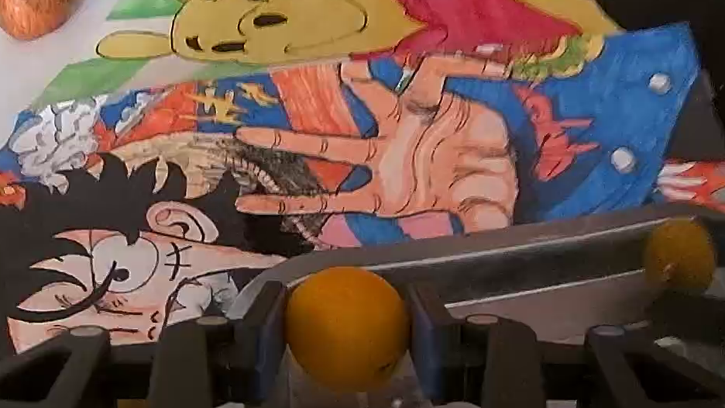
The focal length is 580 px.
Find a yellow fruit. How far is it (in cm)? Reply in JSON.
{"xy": [348, 323], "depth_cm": 12.7}
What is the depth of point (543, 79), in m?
0.256
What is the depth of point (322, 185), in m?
0.239
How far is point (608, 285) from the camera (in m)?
0.185
